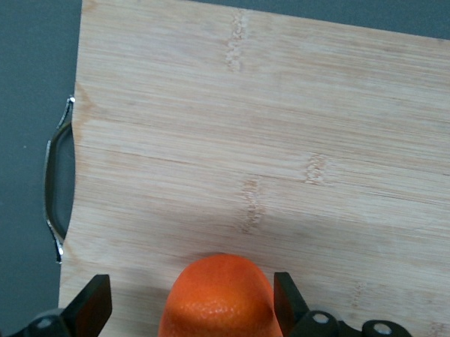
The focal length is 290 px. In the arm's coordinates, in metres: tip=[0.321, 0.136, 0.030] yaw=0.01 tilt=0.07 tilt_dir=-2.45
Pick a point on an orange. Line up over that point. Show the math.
Orange: at (220, 308)
Spot straight below the gripper: (193, 293)
Gap right in the picture: about 0.016 m
Gap up in the picture: about 0.003 m
Picture right, in the arm's axes = (cos(yaw), sin(yaw)) = (cos(0.01), sin(0.01)) = (1.000, 0.010)
Picture up, in the arm's axes = (-sin(yaw), cos(yaw)) = (-0.010, 1.000)
Move = gap right * picture right + gap up * picture up = 0.016 * (1.000, 0.010) + 0.003 * (-0.010, 1.000) = (0.016, 0.003) m
New position = tip + move = (0.321, 0.136) + (0.016, 0.003) = (0.337, 0.139) m
Distance to move = sqrt(0.016^2 + 0.003^2) = 0.016 m
Lined up already (within 0.02 m)? 0.016 < 0.02, so yes
